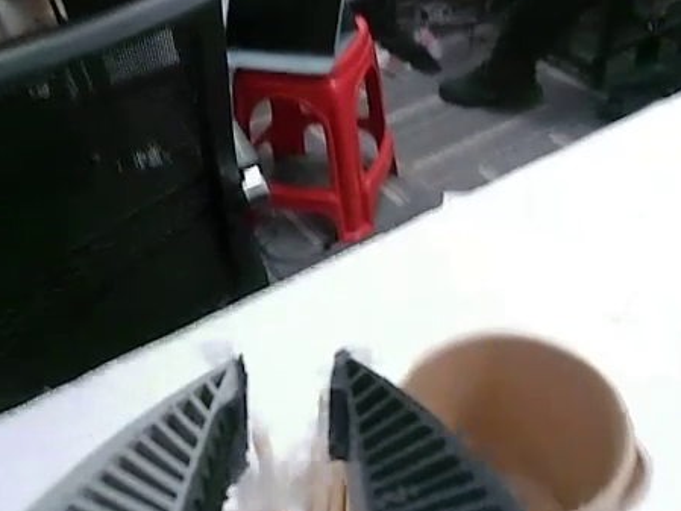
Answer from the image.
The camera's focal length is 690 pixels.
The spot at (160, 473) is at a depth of 0.093 m.
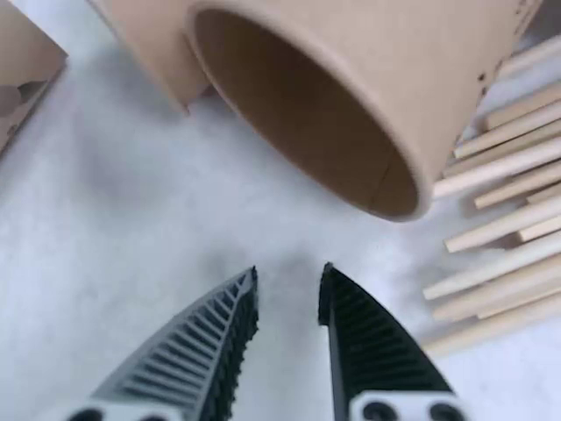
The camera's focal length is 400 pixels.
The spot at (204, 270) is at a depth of 0.138 m.
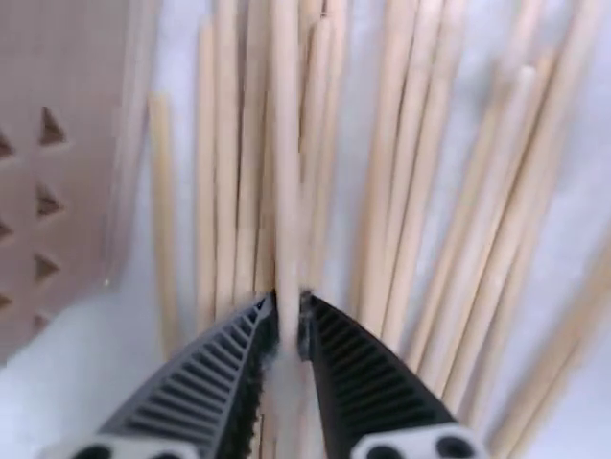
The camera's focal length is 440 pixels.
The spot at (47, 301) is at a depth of 0.106 m.
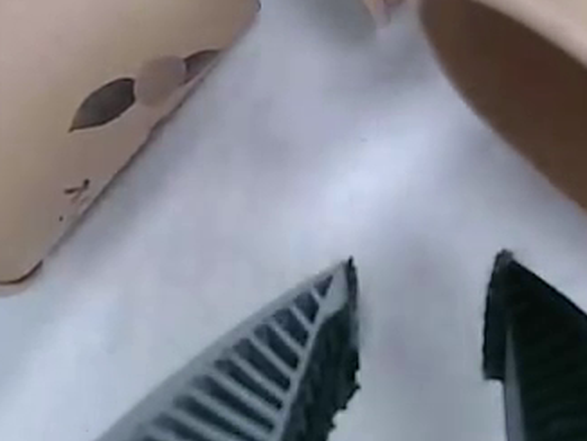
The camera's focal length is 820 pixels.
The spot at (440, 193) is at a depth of 0.159 m.
